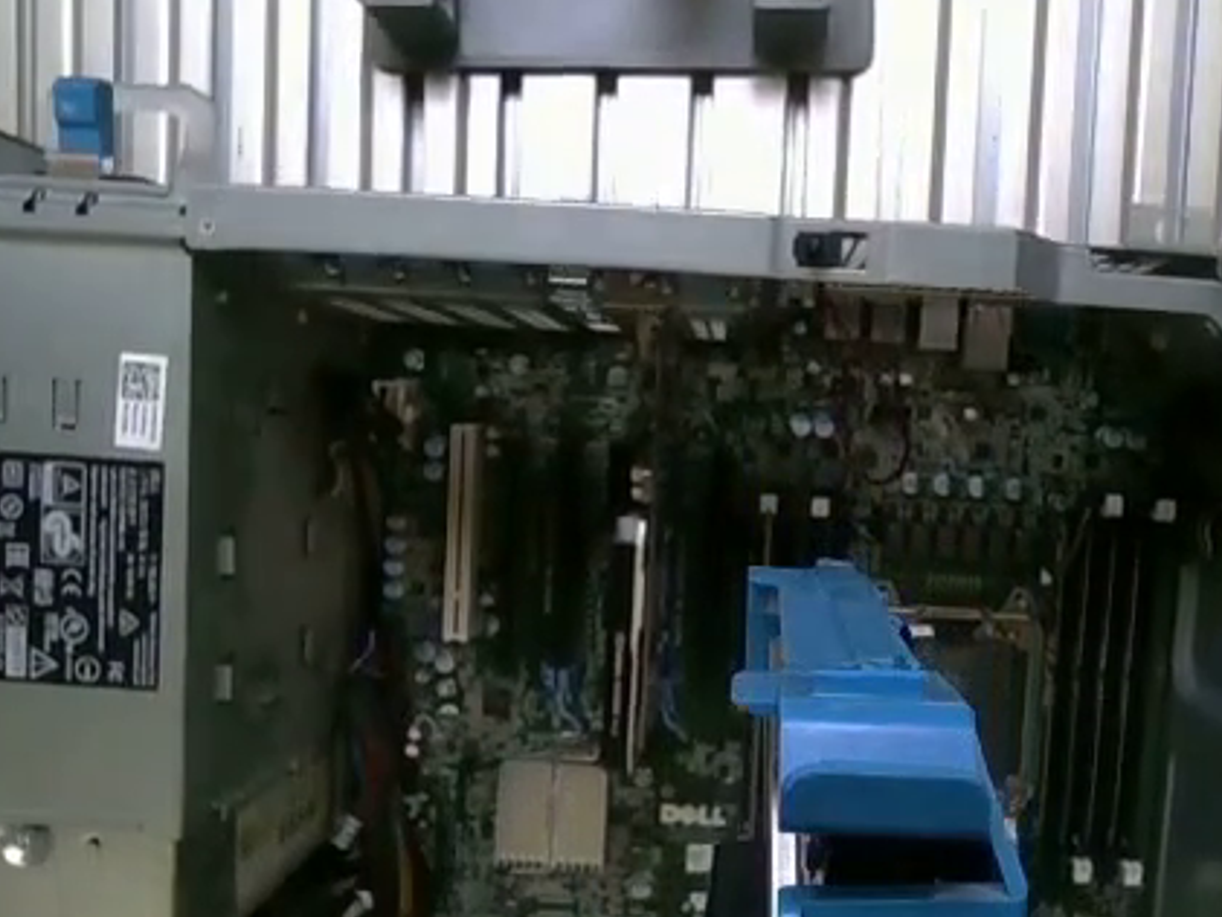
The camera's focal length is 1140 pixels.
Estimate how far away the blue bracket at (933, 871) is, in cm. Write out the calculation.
True size ≈ 2.2 cm
Opposite edges: (783, 888), (1017, 862)
Size in the image = √((1017 − 783)² + (888 − 862)²) = 235 px
Distance from the camera = focal length × true size / size in the image = 1140 × 2.2 / 235 = 10.7 cm
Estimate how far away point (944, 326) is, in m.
0.424
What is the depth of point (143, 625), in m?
0.313
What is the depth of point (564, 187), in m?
0.468
